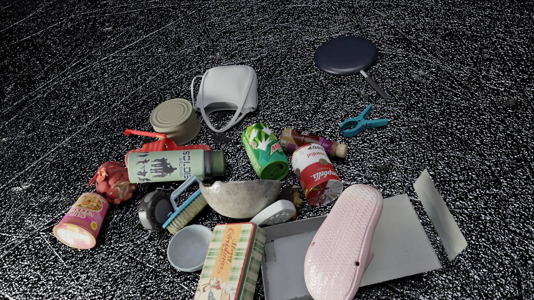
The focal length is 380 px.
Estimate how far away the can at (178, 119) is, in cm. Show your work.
Endpoints: (164, 101), (186, 144)
True span ≈ 13.7 cm
Span in the image = √((186 - 164)² + (144 - 101)²) = 48 px
Depth = focal length · true span / span in the image = 380 · 13.7 / 48 = 108.5 cm
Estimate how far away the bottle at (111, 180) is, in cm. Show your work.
Endpoints: (98, 169), (132, 196)
True span ≈ 11.0 cm
Span in the image = √((132 - 98)² + (196 - 169)²) = 43 px
Depth = focal length · true span / span in the image = 380 · 11.0 / 43 = 97.2 cm
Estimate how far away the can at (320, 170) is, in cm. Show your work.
Endpoints: (304, 145), (329, 202)
True span ≈ 14.4 cm
Span in the image = √((329 - 304)² + (202 - 145)²) = 62 px
Depth = focal length · true span / span in the image = 380 · 14.4 / 62 = 88.3 cm
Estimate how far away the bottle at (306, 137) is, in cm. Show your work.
Endpoints: (279, 138), (347, 151)
True span ≈ 17.1 cm
Span in the image = √((347 - 279)² + (151 - 138)²) = 69 px
Depth = focal length · true span / span in the image = 380 · 17.1 / 69 = 94.2 cm
